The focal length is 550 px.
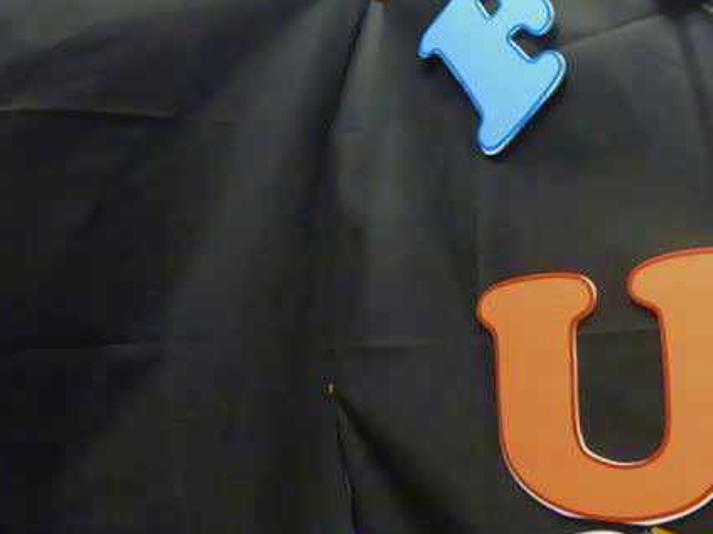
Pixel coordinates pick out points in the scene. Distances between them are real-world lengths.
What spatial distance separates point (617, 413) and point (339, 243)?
48.7cm

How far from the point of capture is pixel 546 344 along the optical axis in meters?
0.515

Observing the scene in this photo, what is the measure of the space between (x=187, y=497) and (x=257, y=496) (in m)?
0.102

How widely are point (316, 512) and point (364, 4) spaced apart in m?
1.005

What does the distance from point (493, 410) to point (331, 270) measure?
13.79 inches

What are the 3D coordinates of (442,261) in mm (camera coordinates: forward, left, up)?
(663, -106, 7)

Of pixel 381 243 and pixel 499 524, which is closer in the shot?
pixel 499 524

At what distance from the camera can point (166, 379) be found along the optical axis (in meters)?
0.707

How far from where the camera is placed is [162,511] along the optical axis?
2.176 ft

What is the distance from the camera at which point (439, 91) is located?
727mm

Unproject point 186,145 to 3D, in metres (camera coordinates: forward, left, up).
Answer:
(0.782, 0.269, 0.207)

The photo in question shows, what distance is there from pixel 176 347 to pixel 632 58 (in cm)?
69.9

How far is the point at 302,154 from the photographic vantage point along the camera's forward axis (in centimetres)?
83.9

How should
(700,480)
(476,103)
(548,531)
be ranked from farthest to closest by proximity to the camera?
(476,103)
(548,531)
(700,480)

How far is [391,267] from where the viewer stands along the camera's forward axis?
0.717m

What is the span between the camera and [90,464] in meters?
0.652

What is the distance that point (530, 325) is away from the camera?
0.536 metres

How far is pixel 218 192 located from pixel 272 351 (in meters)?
0.272

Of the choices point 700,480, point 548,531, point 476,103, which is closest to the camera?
point 700,480

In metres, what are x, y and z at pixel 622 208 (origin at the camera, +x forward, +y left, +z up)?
(0.471, -0.252, 0.069)

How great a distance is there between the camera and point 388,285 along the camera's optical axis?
714 mm

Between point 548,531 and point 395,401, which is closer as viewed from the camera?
point 548,531

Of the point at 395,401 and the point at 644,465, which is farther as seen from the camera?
the point at 395,401
